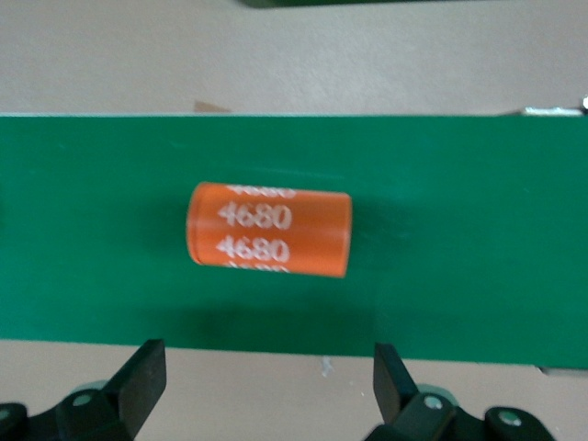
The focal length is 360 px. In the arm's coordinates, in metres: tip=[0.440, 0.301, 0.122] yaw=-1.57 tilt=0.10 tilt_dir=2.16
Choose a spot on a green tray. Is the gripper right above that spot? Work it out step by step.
Green tray: pixel (469, 261)
Where the gripper would land: (285, 301)
Error right in the image ≈ 0.109 m
Error up in the image ≈ 0.026 m
Image right, in the arm's axes = (cos(yaw), sin(yaw)) = (cos(-1.57), sin(-1.57)) = (0.001, -1.000)
Image up, in the arm's axes = (-sin(yaw), cos(yaw)) = (1.000, 0.001)
Move = error right × image right + error up × image up = 0.109 × (0.001, -1.000) + 0.026 × (1.000, 0.001) = (0.026, -0.109) m
Goal = tip + move = (0.440, 0.301) + (0.026, -0.109) = (0.466, 0.192) m
Distance to move = √(0.026² + (-0.109)²) = 0.112 m
Lined up (within 0.02 m)? 0.112 ≥ 0.02, so no
